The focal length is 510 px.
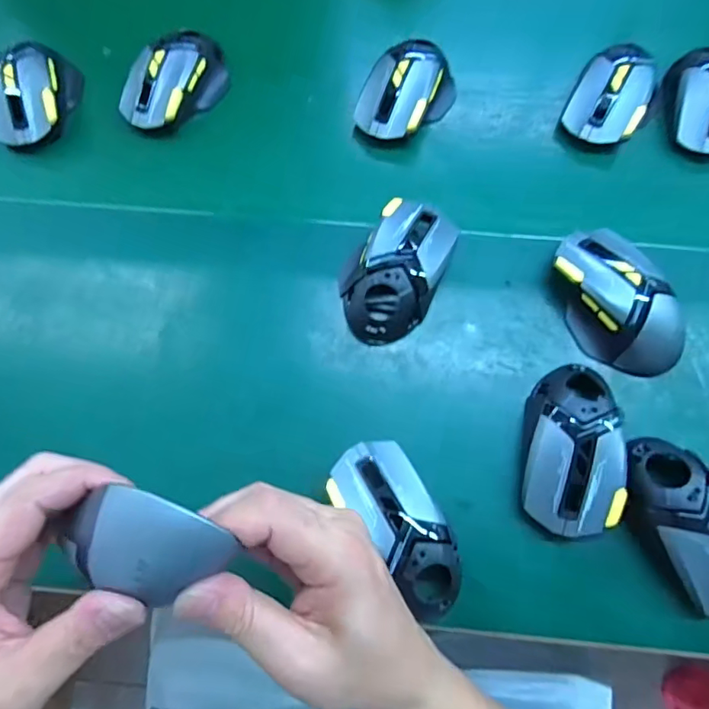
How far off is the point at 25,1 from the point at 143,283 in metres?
0.623

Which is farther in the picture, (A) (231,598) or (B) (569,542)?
(B) (569,542)

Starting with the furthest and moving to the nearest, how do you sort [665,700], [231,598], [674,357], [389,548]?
[665,700]
[674,357]
[389,548]
[231,598]

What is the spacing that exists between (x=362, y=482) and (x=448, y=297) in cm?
16.2

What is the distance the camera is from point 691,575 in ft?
1.067

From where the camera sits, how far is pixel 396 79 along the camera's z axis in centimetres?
44.0

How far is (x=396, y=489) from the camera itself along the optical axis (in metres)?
0.338

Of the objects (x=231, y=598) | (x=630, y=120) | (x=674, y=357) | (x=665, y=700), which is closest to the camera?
(x=231, y=598)

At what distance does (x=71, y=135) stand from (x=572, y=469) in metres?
0.516

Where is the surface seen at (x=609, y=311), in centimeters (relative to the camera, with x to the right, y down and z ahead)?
(18.4, -3.1, 36.6)

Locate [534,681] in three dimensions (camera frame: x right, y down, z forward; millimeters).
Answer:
(143, 261, 403)

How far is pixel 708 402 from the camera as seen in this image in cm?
38.1

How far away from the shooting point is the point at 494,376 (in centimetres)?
38.7

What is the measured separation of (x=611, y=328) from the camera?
37.0 cm

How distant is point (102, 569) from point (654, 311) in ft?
1.228

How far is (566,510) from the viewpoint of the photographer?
34.1cm

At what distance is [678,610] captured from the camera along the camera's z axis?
33.5 centimetres

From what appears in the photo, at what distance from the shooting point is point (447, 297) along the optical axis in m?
0.406

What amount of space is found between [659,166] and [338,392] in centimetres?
35.9

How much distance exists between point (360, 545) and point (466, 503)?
0.506ft

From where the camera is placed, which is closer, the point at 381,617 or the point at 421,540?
the point at 381,617

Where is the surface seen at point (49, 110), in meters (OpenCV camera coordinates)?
(-0.263, -0.211, 0.438)

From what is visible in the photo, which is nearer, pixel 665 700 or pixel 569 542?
pixel 569 542
